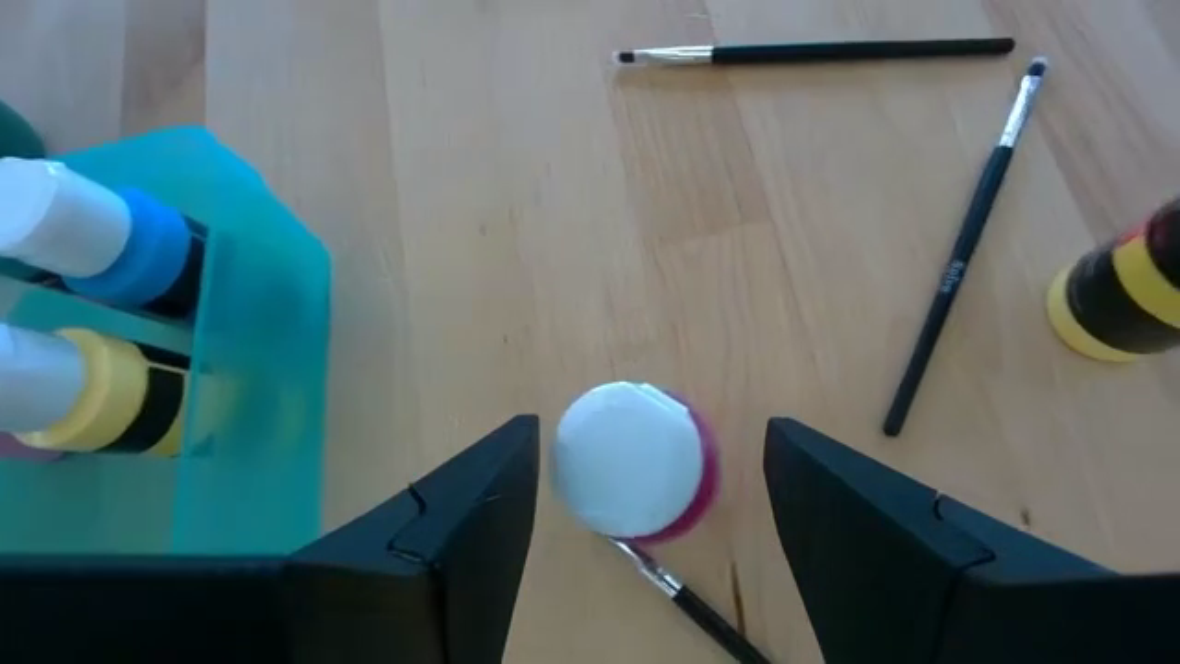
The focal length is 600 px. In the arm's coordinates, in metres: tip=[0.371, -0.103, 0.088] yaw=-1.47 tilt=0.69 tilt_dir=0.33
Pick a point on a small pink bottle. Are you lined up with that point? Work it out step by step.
Small pink bottle: pixel (637, 462)
Spot straight below the gripper: (650, 441)
Error right in the picture: about -0.001 m
Error up in the picture: about -0.005 m
Picture right, in the arm's axes = (cos(yaw), sin(yaw)) = (cos(-1.47), sin(-1.47)) = (0.101, -0.995)
Picture up, in the arm's axes = (-sin(yaw), cos(yaw)) = (0.995, 0.101)
Move = error right * picture right + error up * picture up = -0.001 * (0.101, -0.995) + (-0.005) * (0.995, 0.101) = (-0.005, 0.000) m
Target = tip + move = (0.371, -0.103) + (-0.005, 0.000) = (0.366, -0.103) m
Distance to move = sqrt((-0.005)^2 + 0.000^2) = 0.005 m
Lined up (within 0.02 m)? 0.005 < 0.02, so yes
